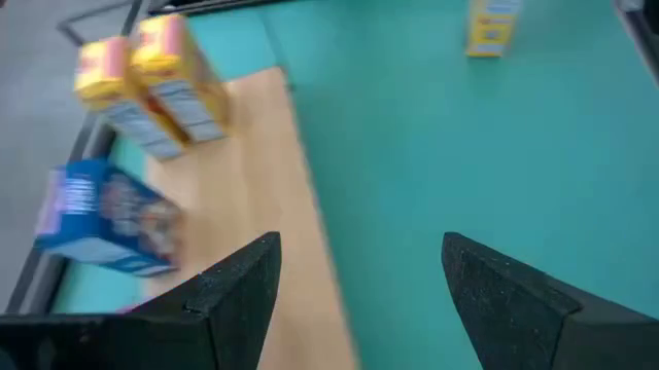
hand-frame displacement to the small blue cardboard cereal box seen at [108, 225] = Left 18.3 cm, down 5.8 cm, forward 13.2 cm
